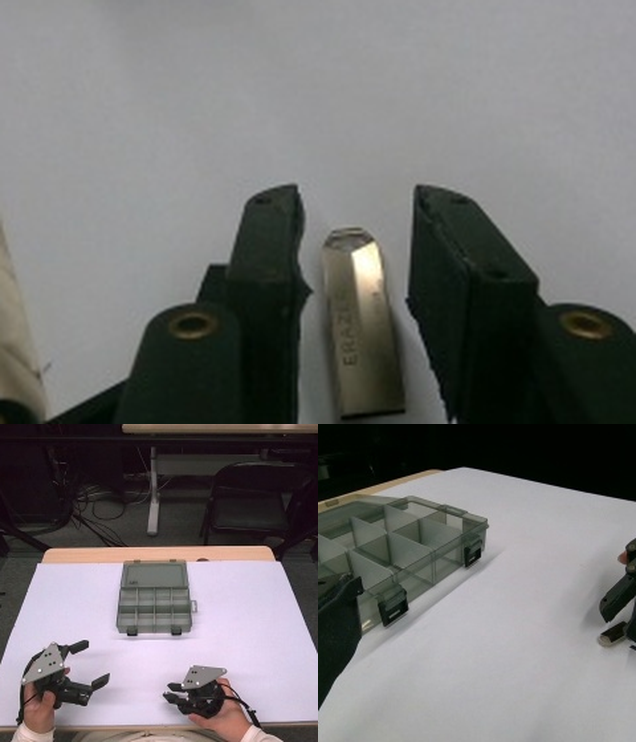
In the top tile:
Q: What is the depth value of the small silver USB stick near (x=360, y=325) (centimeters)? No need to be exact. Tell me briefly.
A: Measured from the camera, the small silver USB stick near (x=360, y=325) is 11 centimeters away.
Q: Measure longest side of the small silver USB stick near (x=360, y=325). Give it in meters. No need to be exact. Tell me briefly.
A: The length of the small silver USB stick near (x=360, y=325) is about 0.04 meters.
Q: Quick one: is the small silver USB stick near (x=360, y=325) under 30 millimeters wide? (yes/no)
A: Yes
